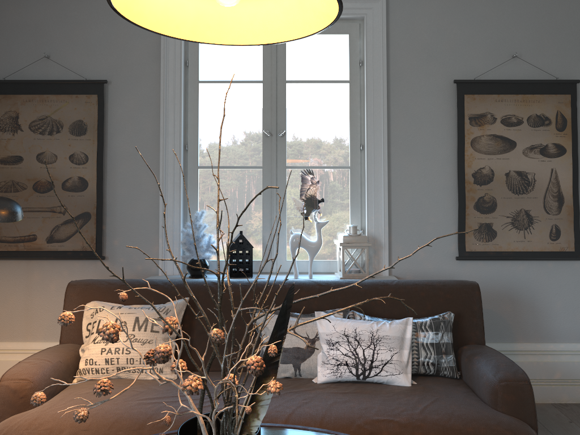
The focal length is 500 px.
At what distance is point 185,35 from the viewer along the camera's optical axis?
4.19 ft

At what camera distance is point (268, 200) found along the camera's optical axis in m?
3.22

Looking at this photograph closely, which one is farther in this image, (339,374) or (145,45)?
(145,45)

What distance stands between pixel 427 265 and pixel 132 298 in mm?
1777

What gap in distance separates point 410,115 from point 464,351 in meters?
1.47

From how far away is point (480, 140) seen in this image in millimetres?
3103

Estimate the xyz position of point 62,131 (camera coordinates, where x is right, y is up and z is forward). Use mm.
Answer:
(-1437, 520, 3166)

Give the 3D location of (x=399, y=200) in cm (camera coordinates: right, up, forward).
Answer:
(69, 8, 316)

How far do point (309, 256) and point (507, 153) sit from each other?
54.4 inches

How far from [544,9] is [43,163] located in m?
3.29

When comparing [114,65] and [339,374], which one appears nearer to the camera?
[339,374]

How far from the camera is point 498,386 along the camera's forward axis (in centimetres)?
204

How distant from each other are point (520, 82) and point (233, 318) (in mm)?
2731

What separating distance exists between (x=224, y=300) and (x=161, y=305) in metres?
0.31

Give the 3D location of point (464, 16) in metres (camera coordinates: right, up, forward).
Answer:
(1.09, 1.24, 3.14)

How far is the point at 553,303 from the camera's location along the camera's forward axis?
10.3 feet

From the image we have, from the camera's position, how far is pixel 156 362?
40.2 inches

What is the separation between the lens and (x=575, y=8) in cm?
314

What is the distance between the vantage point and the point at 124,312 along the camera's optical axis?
2.45 m

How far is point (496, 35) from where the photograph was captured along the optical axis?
124 inches

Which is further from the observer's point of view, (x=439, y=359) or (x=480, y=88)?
(x=480, y=88)
